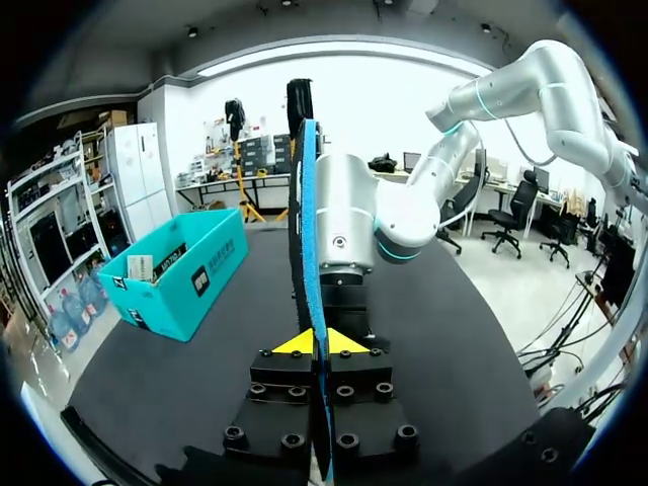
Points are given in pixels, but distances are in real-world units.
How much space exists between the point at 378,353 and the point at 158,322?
46.8 cm

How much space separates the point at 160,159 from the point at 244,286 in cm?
315.4

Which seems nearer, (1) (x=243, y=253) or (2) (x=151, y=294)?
(2) (x=151, y=294)

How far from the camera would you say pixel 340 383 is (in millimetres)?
71

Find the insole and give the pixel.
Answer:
(309,285)

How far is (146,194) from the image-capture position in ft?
6.825

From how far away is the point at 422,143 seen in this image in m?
2.537

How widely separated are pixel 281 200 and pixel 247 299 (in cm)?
285.6

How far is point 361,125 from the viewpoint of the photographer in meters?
2.541

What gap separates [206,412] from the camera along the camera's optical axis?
0.231 meters

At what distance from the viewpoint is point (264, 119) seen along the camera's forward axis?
2.614m

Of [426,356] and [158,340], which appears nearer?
[426,356]

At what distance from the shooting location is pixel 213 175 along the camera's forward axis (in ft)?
8.737

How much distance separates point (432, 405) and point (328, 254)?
29.3 cm

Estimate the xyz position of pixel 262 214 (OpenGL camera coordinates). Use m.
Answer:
(-0.965, 0.553, -3.355)

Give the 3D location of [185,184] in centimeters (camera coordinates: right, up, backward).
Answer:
(-208.9, 97.2, -269.6)

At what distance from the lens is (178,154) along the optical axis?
8.280 ft

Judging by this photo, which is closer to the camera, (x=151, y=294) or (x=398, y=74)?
(x=151, y=294)
